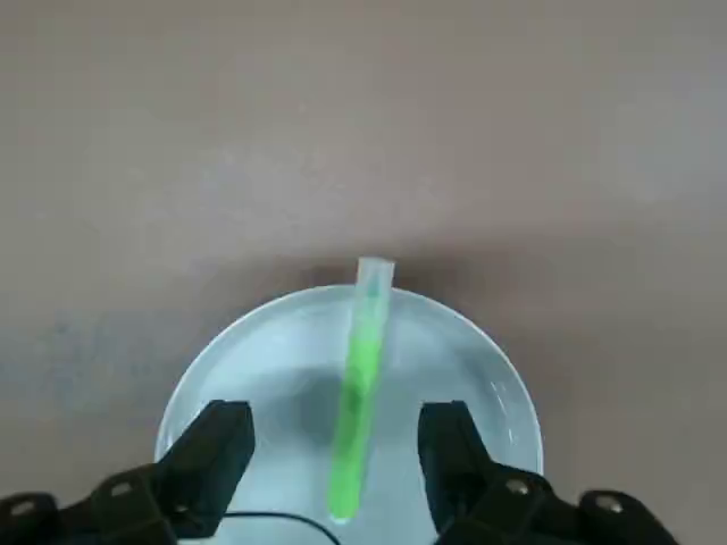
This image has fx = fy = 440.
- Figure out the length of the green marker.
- about 13.0 centimeters
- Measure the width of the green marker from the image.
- about 1.6 centimeters
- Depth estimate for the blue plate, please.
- about 20.9 centimeters
